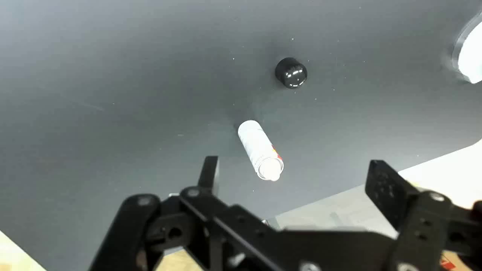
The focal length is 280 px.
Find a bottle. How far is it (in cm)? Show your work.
Location: (266, 161)
Edge pixels: (249, 158), (271, 143)
Size in the image = sqrt((271 - 249)^2 + (158 - 143)^2) = 27 px
True size ≈ 5.1 cm
Depth = focal length * true size / size in the image = 280 * 5.1 / 27 = 52.9 cm
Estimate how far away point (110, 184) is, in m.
0.601
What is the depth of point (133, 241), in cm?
8.6
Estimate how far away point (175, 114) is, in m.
0.554
